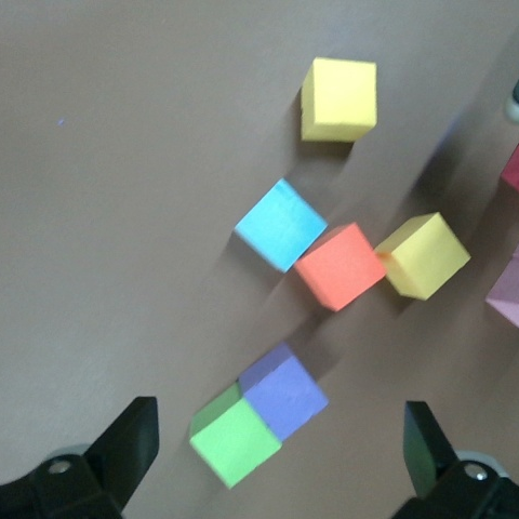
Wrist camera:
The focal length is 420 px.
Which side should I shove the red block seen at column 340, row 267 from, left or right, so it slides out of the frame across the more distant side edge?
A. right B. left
A. right
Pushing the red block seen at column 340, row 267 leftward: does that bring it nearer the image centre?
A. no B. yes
B. yes
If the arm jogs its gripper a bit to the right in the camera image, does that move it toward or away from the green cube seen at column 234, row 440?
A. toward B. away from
B. away from
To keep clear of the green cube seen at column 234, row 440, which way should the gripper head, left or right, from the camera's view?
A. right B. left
A. right
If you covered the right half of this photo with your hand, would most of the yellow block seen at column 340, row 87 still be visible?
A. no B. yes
A. no
